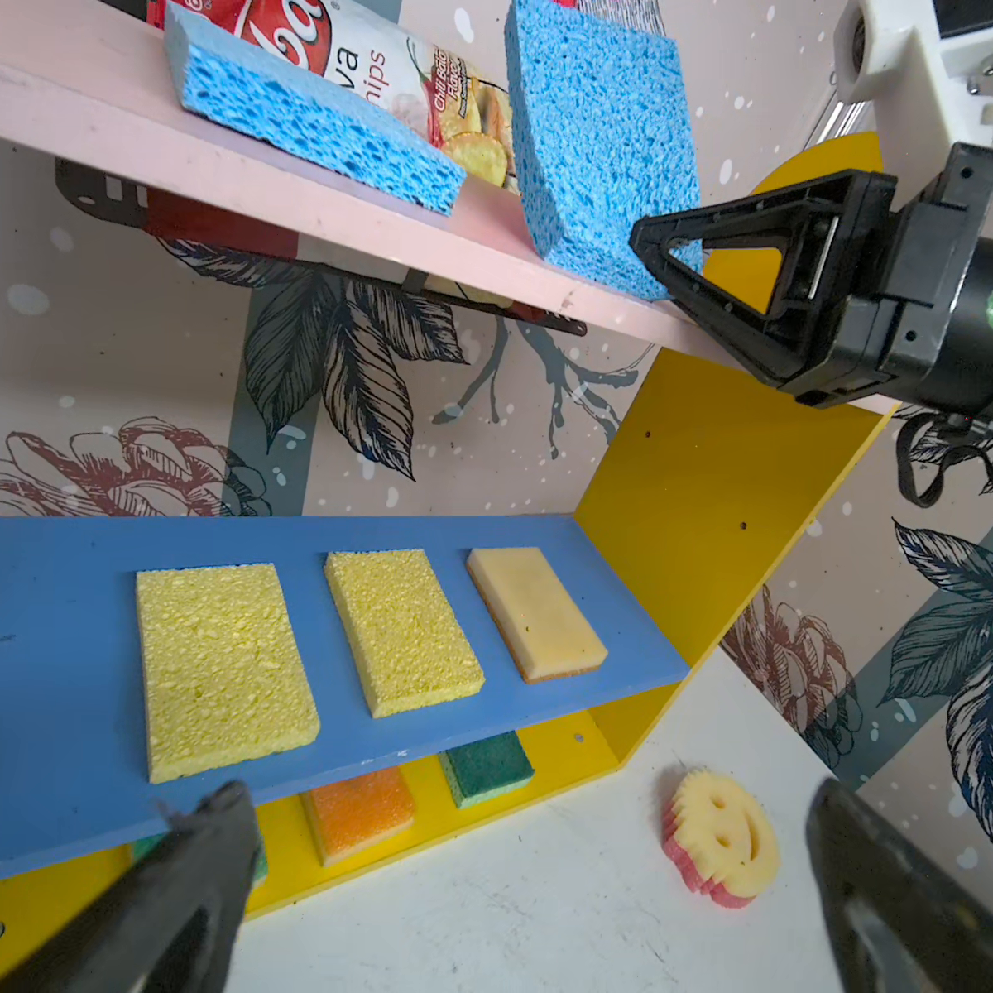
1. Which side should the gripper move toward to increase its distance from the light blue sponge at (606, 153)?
left
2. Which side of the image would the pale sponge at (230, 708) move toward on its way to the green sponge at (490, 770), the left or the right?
right
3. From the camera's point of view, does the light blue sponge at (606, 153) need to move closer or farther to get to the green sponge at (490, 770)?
farther
